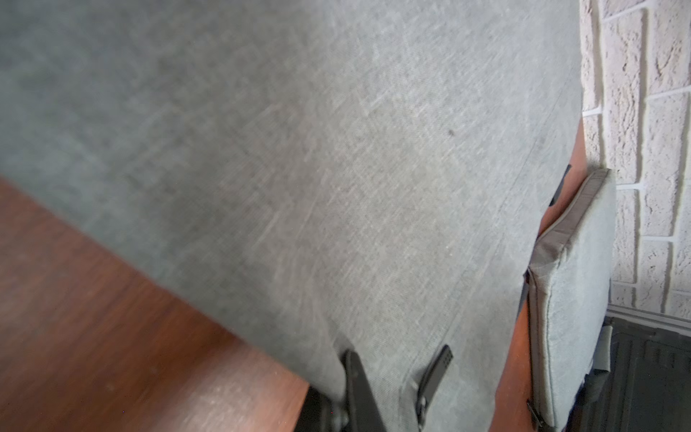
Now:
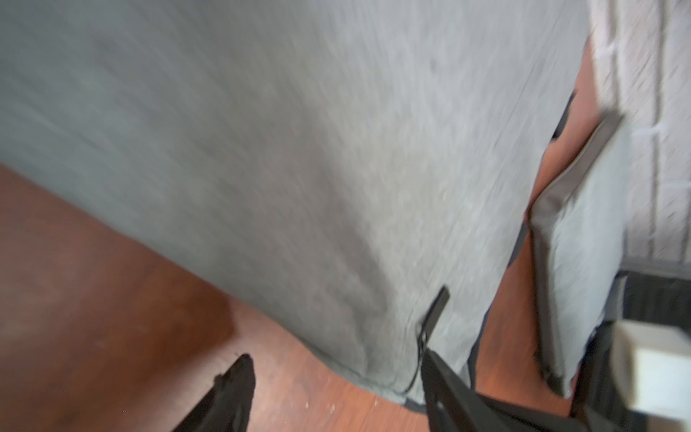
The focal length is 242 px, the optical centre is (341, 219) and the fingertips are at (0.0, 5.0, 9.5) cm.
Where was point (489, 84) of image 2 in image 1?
[498, 154]
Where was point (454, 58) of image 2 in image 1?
[470, 127]
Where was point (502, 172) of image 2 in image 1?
[505, 234]
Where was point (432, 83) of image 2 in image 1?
[448, 148]
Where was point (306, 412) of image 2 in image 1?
out of view
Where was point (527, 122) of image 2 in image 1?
[528, 190]
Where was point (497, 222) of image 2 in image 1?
[500, 283]
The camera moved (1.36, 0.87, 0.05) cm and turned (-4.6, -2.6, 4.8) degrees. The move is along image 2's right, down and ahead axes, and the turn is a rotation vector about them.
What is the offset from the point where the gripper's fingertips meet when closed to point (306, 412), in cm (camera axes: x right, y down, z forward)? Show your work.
In image 1: out of view, so can't triangulate
Estimated depth ≈ 12.6 cm
Right of the camera ≈ -1.8 cm
Down from the camera ≈ 9.5 cm
From the fingertips = (right, down, depth) - fingertips = (-1.8, 9.5, 12.6) - (0.0, 5.0, 9.5) = (-1.8, 4.5, 3.1) cm
Between the fingers? no
